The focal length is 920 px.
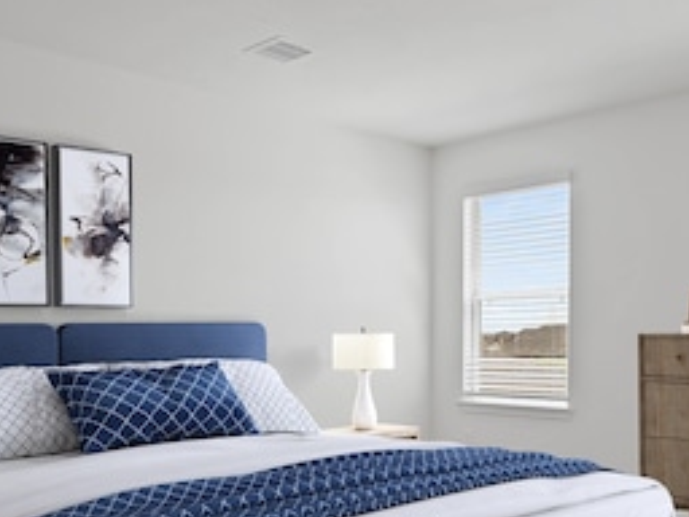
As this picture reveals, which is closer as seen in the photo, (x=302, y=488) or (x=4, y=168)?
(x=302, y=488)

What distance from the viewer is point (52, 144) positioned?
463 cm

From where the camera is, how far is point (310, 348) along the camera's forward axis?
5.60m

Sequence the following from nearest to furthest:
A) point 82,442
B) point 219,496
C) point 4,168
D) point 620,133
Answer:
point 219,496 → point 82,442 → point 4,168 → point 620,133

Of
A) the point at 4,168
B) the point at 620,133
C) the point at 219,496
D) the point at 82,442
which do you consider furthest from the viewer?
the point at 620,133

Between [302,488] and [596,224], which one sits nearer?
[302,488]

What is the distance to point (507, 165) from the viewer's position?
5.89 metres

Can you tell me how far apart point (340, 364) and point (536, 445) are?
4.50 ft

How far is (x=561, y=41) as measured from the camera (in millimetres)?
4196

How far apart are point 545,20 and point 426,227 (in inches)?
100

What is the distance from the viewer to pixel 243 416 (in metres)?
4.02

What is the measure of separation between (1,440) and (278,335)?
6.99 feet

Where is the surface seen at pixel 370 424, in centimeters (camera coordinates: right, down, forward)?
(16, 95, 523)

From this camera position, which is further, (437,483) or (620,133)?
(620,133)

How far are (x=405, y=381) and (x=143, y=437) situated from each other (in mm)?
2736

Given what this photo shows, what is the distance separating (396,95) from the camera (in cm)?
519

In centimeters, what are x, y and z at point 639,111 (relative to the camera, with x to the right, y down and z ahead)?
(169, -84, 516)

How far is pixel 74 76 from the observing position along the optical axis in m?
4.77

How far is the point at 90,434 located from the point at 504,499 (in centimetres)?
170

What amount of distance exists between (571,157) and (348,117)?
137 centimetres

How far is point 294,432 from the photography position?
4.20 metres

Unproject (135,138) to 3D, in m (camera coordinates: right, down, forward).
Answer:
(-1.02, -0.59, 4.95)

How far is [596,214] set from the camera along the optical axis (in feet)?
17.6
